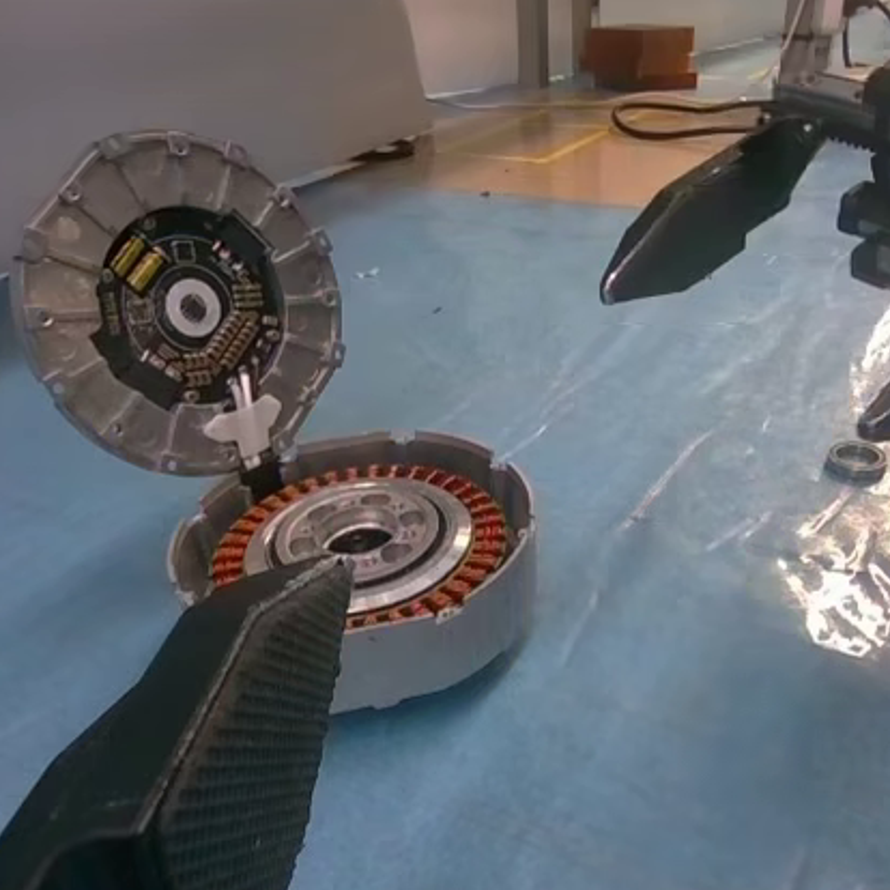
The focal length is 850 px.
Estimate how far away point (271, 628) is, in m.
0.080
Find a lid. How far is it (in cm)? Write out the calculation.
Position in the image: (175, 286)
Edges: (47, 200), (309, 407)
Size in pixels = sqrt((309 - 47)^2 + (407 - 200)^2) = 334 px
True size ≈ 8.6 cm
Distance = focal length * true size / size in pixels = 850 * 8.6 / 334 = 21.9 cm
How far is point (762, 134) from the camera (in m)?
0.222
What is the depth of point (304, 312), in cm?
25.4
